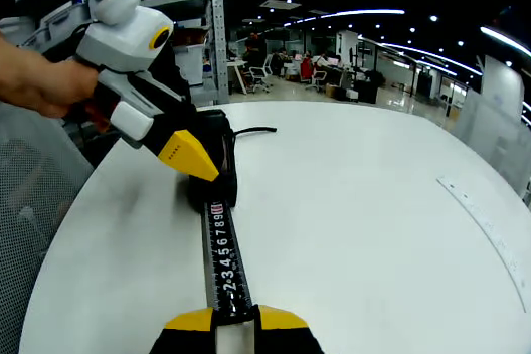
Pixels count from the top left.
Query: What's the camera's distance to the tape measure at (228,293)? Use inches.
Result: 5 inches
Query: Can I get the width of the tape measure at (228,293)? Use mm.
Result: 24 millimeters
